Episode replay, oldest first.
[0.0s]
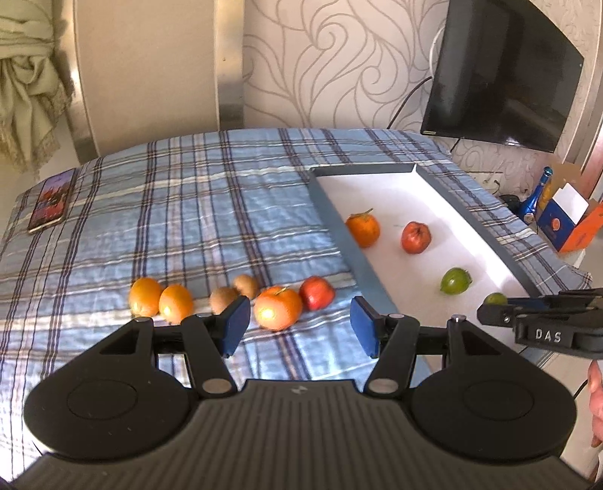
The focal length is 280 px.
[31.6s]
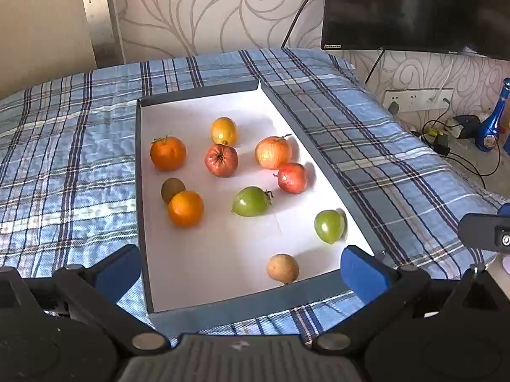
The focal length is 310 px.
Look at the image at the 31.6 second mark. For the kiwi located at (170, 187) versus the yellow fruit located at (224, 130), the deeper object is the yellow fruit.
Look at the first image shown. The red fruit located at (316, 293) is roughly 2.8 centimeters across.
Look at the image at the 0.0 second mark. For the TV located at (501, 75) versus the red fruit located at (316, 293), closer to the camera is the red fruit.
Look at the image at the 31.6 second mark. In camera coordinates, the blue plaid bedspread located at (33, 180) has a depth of 33.4 centimeters.
